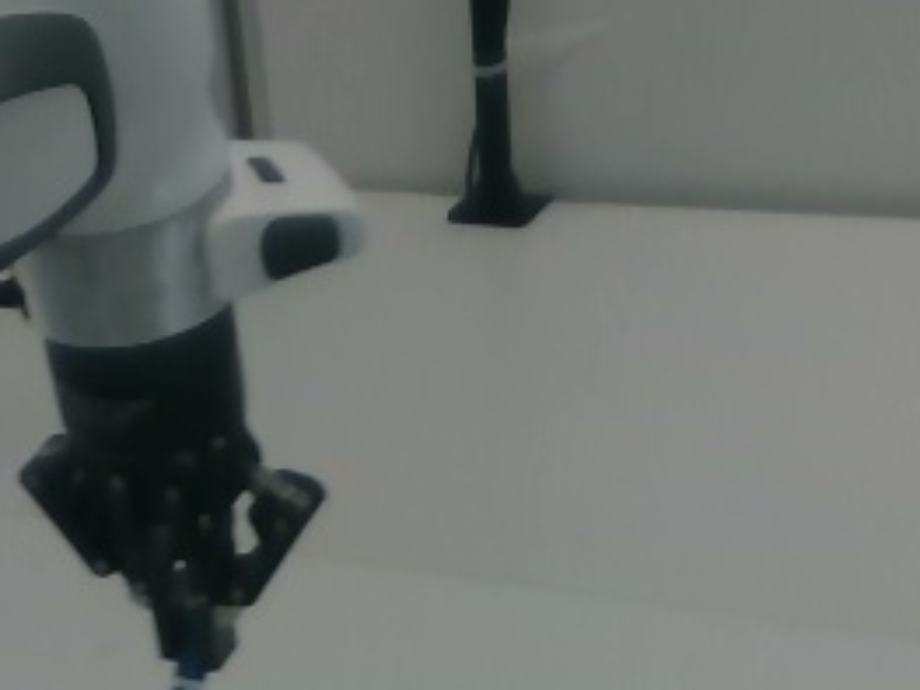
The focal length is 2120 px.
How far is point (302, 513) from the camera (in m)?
0.83
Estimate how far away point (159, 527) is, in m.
0.87
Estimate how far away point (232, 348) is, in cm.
81.0
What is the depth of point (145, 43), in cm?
70.3
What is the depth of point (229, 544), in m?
0.88
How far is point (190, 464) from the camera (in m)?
0.83
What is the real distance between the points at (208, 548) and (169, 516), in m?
0.02
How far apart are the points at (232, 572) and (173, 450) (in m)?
0.08
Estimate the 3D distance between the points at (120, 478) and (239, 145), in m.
0.14
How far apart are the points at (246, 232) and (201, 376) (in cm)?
5.9
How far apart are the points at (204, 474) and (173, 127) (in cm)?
15.2
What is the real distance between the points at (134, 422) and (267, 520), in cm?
7.5
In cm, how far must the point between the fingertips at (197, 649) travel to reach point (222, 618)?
3.5
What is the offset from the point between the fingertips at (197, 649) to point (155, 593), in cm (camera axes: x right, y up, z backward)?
-1.8, 2.4, 2.3
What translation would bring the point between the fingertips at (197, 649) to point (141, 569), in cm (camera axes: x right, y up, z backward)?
-2.3, 3.4, 3.5
